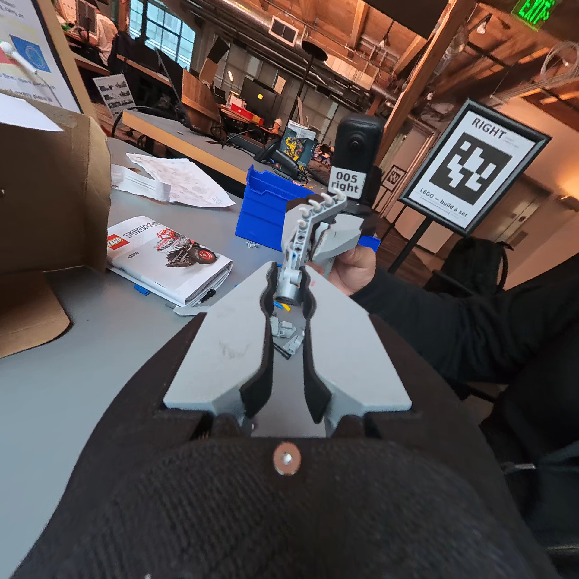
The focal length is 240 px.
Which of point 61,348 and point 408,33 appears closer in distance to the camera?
point 61,348

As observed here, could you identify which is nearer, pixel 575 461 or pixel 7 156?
pixel 7 156

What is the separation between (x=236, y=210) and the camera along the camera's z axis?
1.881 ft

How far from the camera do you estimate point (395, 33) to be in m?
4.302

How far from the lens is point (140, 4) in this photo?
4.735 m

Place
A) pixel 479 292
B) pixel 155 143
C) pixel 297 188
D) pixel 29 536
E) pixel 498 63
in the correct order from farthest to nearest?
pixel 498 63 → pixel 479 292 → pixel 155 143 → pixel 297 188 → pixel 29 536

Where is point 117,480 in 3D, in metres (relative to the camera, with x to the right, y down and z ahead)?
(-0.035, 0.039, 0.050)

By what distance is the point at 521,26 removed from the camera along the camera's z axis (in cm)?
287.2

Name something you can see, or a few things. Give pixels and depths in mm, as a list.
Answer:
- blue bin [263,213]: 440 mm
- instruction booklet [166,250]: 286 mm
- grey table [94,344]: 190 mm
- grey lego assembly [299,238]: 144 mm
- open cardboard box [47,200]: 194 mm

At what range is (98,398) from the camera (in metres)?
0.163

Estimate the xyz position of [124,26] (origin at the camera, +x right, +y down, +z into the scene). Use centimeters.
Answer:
(-309.1, -493.3, 456.5)

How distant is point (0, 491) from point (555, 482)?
16.68 inches

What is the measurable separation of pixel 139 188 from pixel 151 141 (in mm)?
390

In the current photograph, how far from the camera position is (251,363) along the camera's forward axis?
7.5cm

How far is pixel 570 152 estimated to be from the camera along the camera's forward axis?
3992 millimetres

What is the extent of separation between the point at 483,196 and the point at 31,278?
0.986 metres

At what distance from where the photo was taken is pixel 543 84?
3088 mm

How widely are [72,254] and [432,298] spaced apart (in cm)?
45.6
